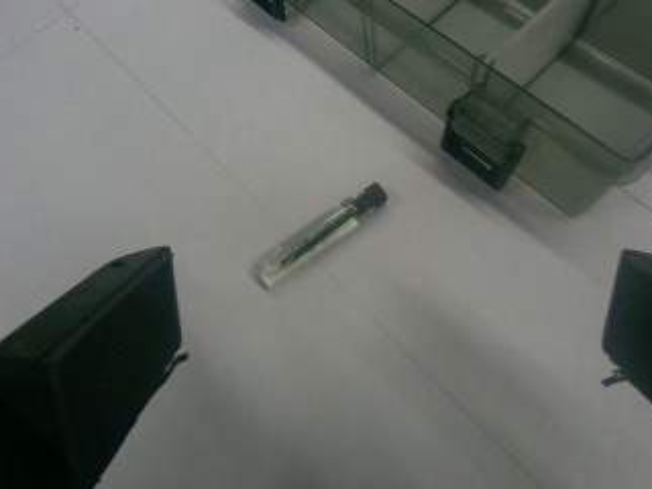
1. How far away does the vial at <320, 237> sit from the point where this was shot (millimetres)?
154 mm
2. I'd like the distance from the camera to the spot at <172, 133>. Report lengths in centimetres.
18.4 cm
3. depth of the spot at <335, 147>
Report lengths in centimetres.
17.0 cm
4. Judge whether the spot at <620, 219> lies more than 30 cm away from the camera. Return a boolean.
False
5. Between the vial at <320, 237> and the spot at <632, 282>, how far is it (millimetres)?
95 mm
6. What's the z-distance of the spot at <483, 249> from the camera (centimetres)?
14.8 cm
